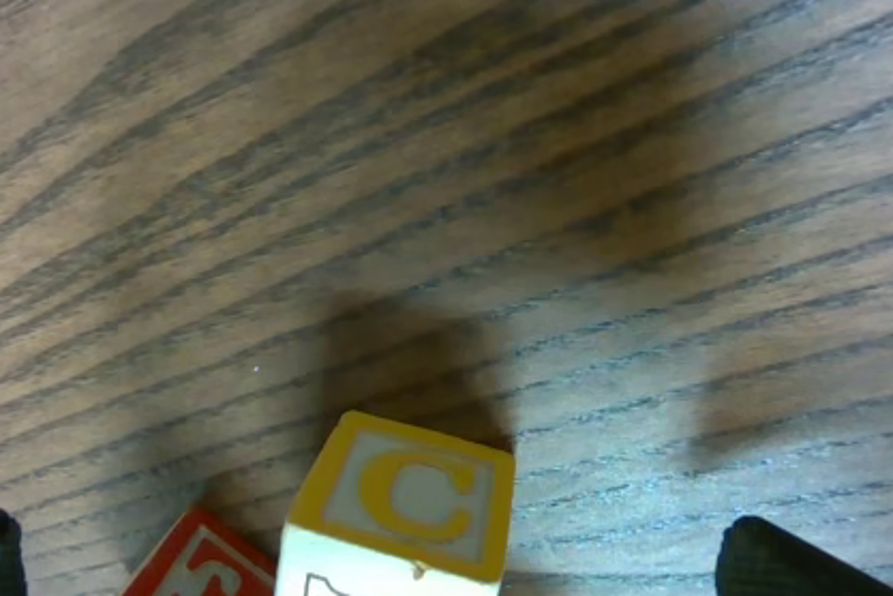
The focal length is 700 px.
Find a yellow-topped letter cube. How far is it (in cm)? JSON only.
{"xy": [399, 522], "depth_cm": 9.6}
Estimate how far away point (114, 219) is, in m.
0.116
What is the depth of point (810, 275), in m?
0.093
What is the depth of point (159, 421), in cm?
13.0
